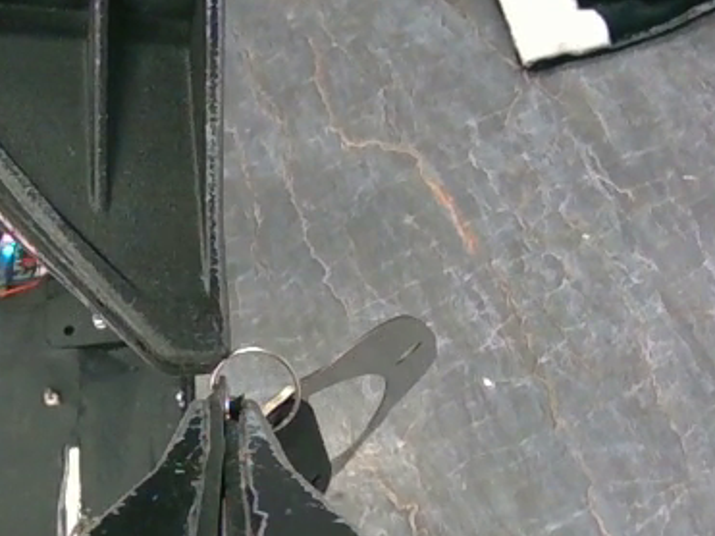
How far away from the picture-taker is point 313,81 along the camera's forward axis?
55.2 cm

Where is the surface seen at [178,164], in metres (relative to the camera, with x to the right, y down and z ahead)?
(-0.036, -0.021, 0.164)

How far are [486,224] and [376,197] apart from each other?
6.6cm

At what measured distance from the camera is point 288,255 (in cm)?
49.6

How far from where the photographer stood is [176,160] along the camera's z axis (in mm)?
164

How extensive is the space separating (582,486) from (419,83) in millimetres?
266

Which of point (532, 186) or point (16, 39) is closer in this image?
point (16, 39)

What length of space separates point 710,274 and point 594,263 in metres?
0.061

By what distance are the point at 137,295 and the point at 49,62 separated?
0.051 m

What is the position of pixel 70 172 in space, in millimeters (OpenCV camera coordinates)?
(-55, -18, 155)

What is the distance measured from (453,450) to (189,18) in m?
0.321

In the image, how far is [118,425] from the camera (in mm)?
447

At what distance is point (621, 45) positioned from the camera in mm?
555

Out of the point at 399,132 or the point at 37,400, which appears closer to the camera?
the point at 37,400

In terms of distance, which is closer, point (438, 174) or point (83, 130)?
point (83, 130)

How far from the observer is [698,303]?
1.581ft

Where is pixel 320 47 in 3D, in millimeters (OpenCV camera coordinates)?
(-27, -146, 565)

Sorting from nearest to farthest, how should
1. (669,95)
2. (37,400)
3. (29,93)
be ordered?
(29,93) < (37,400) < (669,95)

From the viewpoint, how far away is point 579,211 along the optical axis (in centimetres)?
50.8

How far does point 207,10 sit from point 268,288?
32.6 cm

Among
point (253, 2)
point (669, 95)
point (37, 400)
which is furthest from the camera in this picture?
point (253, 2)

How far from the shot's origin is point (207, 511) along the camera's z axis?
0.091 metres

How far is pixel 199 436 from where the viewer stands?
0.118 m
